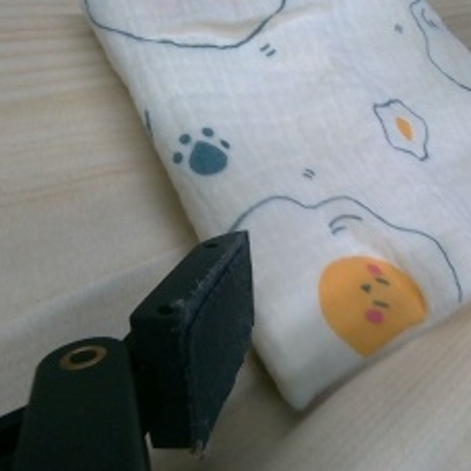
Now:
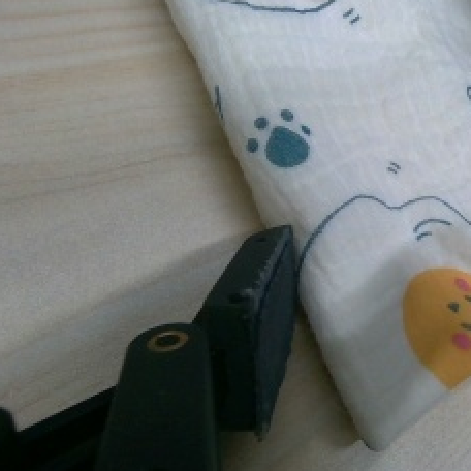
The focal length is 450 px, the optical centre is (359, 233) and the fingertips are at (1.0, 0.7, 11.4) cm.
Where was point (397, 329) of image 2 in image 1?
[314, 307]
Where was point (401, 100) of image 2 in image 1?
[314, 117]
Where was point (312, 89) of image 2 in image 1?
[232, 110]
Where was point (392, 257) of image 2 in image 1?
[308, 247]
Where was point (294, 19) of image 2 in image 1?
[215, 54]
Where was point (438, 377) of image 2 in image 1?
[353, 347]
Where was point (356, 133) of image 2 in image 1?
[272, 145]
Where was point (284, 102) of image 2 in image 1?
[205, 121]
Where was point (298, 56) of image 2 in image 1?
[219, 84]
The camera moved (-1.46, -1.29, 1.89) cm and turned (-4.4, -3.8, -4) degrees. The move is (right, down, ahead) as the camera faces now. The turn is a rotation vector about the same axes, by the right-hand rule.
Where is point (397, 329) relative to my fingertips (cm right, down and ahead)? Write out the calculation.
In image 1: (314, 307)
Lens distortion: small
Without the rotation = (314, 307) rotated by (4.4, 3.8, 4) degrees = (340, 269)
Disparity in y = 269 - 329 = -60 px
Pixels from centre = 269 - 233 = 36 px
Depth = (focal length × move down - pixels from centre × move ahead) / disparity = (450 × (-1.29) - 36 × 1.89) / (-60) = (-580.5 - 68.04) / (-60) = -648.54 / (-60) = 10.8 cm
Right of the camera = (x - centre x) × depth / focal length = (397 - 359) × 10.8 / 450 = 0.9 cm
Down from the camera = (y - centre y) × depth / focal length = (329 - 233) × 10.8 / 450 = 2.3 cm
From the fingertips = (right, down, depth) - fingertips = (0.9, 2.3, 10.8) - (1.0, 0.7, 11.4) = (-0.1, 1.6, -0.6) cm
Between the fingers? maybe
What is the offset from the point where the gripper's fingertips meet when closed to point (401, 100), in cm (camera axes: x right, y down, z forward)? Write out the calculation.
In image 1: (314, 117)
Lens distortion: small
Without the rotation = (314, 117) rotated by (4.4, 3.8, 4) degrees = (353, 78)
Disparity in x = 353 - 401 = -48 px
Pixels from centre = 353 - 359 = -6 px
Depth = (focal length × move right - pixels from centre × move ahead) / disparity = (450 × (-1.46) - (-6) × 1.89) / (-48) = (-657 - (-11.34)) / (-48) = -645.66 / (-48) = 13.5 cm
Right of the camera = (x - centre x) × depth / focal length = (401 - 359) × 13.5 / 450 = 1.3 cm
Down from the camera = (y - centre y) × depth / focal length = (100 - 233) × 13.5 / 450 = -4.0 cm
From the fingertips = (right, down, depth) - fingertips = (1.3, -4.0, 13.5) - (1.0, 0.7, 11.4) = (0.3, -4.7, 2.1) cm
Between the fingers? no
